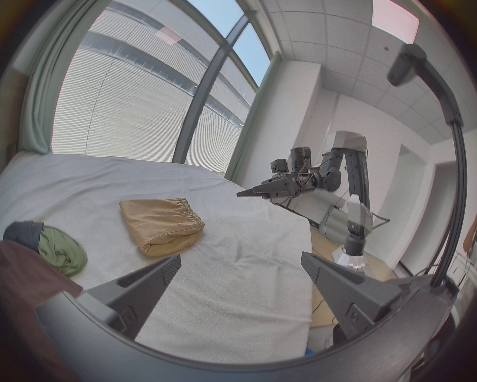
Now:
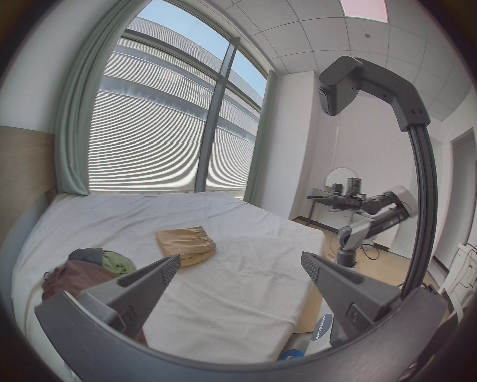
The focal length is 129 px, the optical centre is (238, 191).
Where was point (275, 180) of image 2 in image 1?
[260, 163]
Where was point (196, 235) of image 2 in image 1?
[178, 209]
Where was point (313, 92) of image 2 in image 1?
[315, 85]
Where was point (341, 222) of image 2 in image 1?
[317, 215]
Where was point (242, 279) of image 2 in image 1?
[244, 271]
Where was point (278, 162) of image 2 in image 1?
[266, 144]
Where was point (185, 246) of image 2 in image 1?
[163, 224]
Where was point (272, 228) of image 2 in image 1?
[261, 210]
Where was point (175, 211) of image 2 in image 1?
[148, 179]
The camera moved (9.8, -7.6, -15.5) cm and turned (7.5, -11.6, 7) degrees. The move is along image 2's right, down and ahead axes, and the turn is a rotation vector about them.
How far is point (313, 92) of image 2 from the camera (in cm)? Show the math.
Same point in image 1: (315, 85)
Lens distortion: too large to triangulate
Depth ≈ 179.8 cm
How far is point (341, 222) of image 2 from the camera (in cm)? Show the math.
Same point in image 1: (317, 215)
Lens distortion: too large to triangulate
Depth ≈ 210.2 cm
